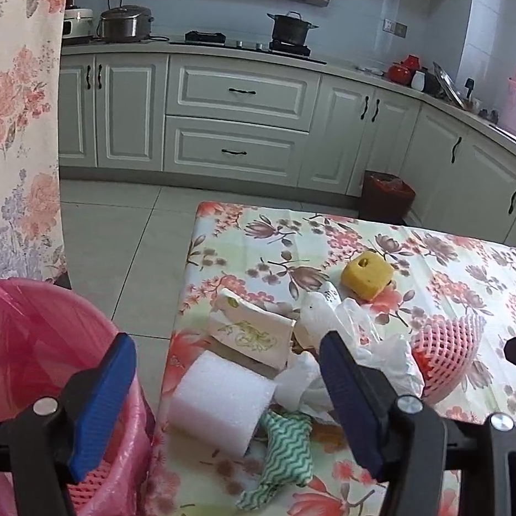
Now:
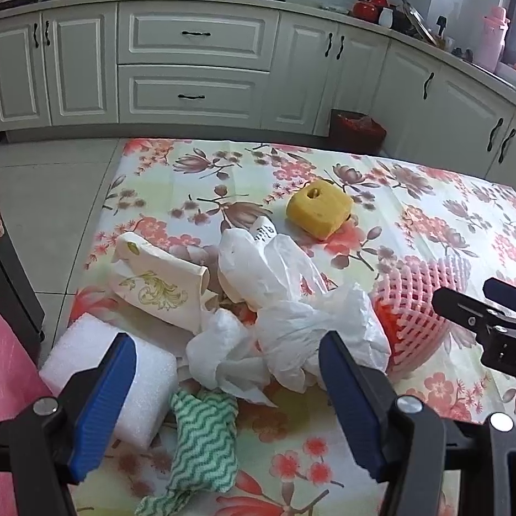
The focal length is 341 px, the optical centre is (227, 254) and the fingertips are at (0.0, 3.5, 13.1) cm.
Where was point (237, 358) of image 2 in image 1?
[314, 387]
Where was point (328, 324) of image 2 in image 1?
[381, 364]
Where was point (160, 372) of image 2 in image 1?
[258, 397]
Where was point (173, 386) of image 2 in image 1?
[266, 408]
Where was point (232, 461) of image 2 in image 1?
[311, 462]
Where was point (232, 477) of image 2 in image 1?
[311, 473]
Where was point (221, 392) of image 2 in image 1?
[300, 413]
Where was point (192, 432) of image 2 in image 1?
[284, 440]
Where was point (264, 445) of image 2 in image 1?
[328, 455]
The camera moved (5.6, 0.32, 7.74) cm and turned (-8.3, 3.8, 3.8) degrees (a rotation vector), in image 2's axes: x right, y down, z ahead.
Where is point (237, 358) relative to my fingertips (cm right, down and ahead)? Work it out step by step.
Match in image 1: (314, 387)
Lens distortion: too large to triangulate
Estimated depth ≈ 20.9 cm
Right of the camera ≈ 0.6 cm
Down from the camera ≈ 6.6 cm
From the fingertips = (right, down, depth) − fingertips = (0.6, 6.6, 20.9) − (0.0, 3.5, 13.1) = (0.6, 3.1, 7.8) cm
Would closing now pinch that exact spot? no
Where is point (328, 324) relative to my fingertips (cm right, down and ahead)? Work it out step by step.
Match in image 1: (381, 364)
Lens distortion: too large to triangulate
Estimated depth ≈ 19.3 cm
Right of the camera ≈ 6.0 cm
Down from the camera ≈ 4.1 cm
From the fingertips = (right, down, depth) − fingertips = (6.0, 4.1, 19.3) − (0.0, 3.5, 13.1) = (6.0, 0.6, 6.2) cm
Would closing now pinch that exact spot? no
